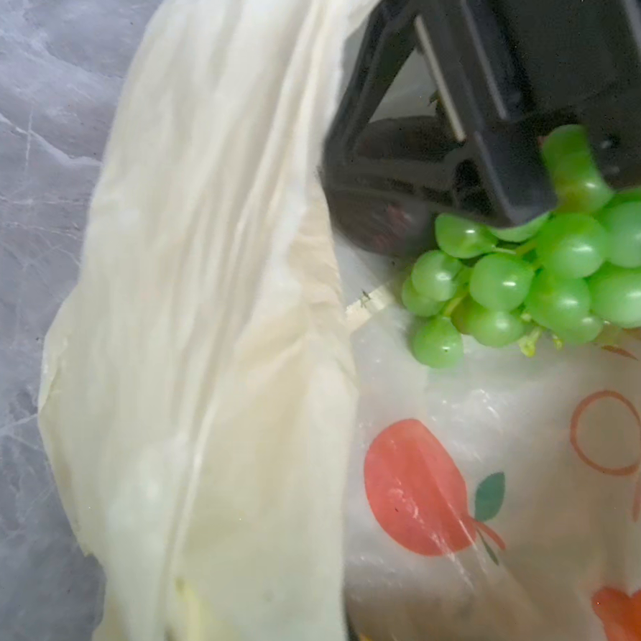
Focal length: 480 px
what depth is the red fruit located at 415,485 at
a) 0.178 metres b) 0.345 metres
a) 0.178 metres
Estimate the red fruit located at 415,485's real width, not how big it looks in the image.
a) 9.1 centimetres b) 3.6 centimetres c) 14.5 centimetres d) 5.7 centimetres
b) 3.6 centimetres
